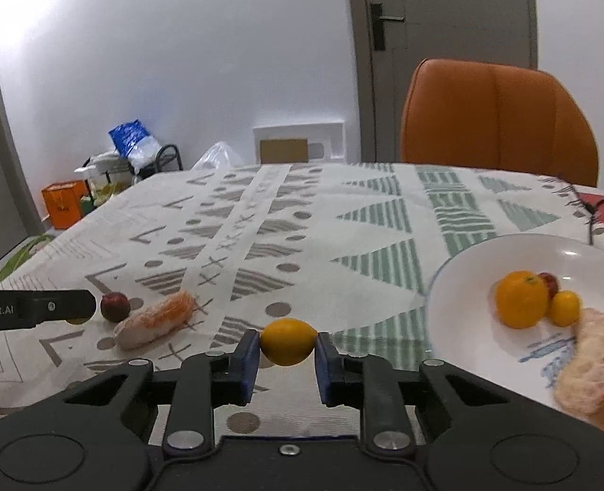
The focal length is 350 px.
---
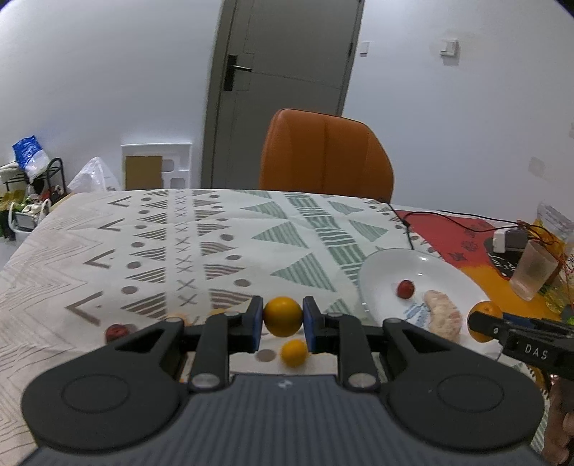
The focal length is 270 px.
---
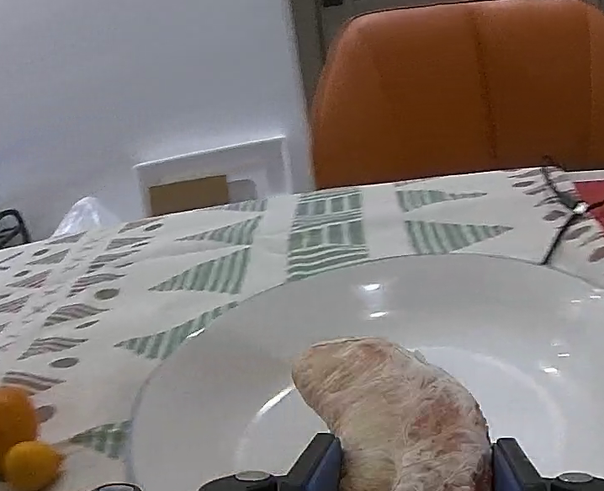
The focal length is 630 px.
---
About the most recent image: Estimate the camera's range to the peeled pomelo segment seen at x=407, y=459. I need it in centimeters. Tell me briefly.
It's 12.4 centimetres away.
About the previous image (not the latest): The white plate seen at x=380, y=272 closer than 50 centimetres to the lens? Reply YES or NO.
YES
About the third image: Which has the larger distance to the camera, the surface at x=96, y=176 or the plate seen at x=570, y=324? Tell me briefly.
The surface at x=96, y=176.
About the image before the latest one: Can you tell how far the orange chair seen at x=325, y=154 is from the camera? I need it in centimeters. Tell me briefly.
The orange chair seen at x=325, y=154 sits about 81.4 centimetres away.
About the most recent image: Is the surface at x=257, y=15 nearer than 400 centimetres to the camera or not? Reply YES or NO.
YES
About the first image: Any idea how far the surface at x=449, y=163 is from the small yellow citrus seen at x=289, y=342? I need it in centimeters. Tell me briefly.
My estimate is 61.3 centimetres.
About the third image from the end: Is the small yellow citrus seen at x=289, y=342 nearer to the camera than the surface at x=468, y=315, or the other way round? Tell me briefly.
The small yellow citrus seen at x=289, y=342 is nearer.
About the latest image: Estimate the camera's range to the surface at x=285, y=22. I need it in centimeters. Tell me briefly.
The depth is 166.0 centimetres.
